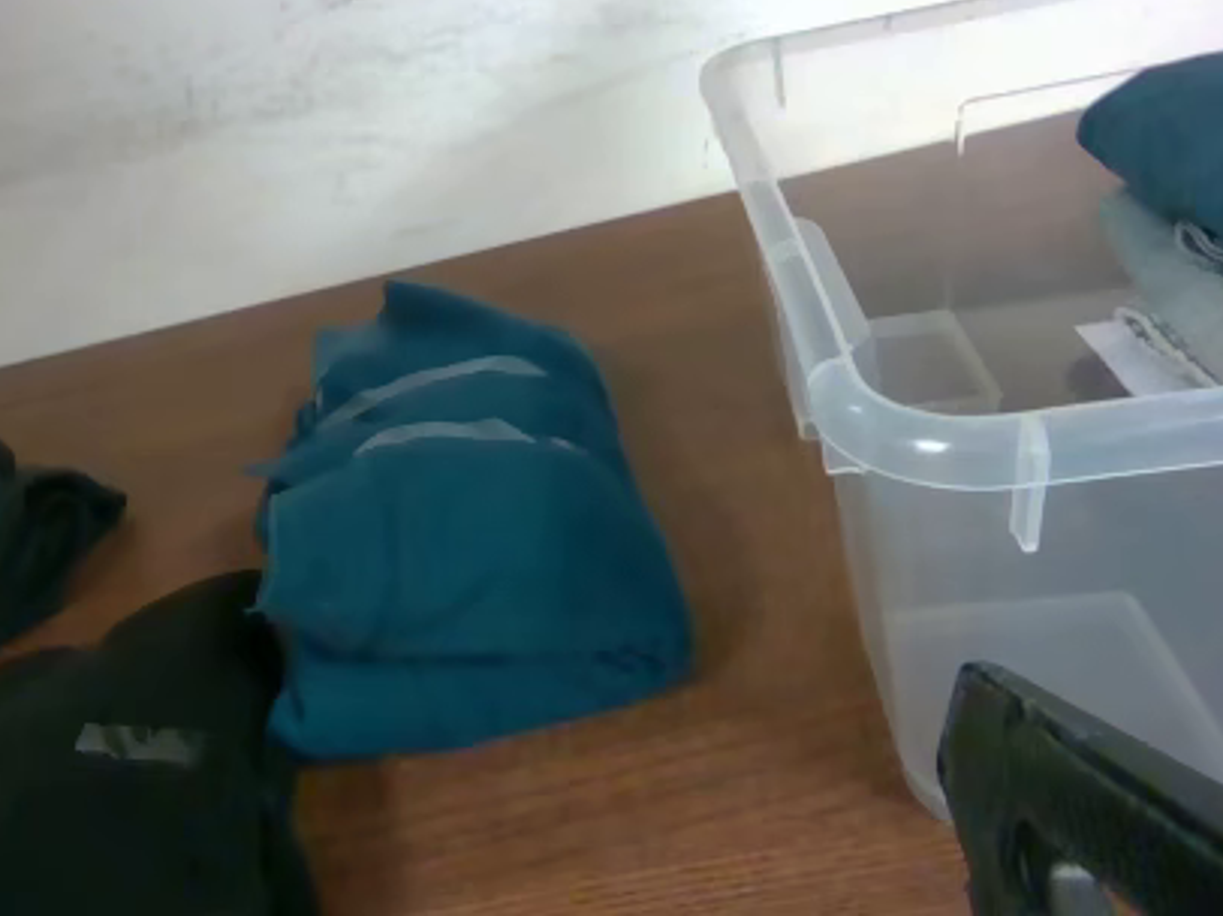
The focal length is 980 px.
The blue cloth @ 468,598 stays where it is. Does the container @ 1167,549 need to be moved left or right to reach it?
Left

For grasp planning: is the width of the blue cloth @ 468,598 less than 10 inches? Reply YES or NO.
YES

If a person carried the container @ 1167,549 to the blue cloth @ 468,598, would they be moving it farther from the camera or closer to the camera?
Farther

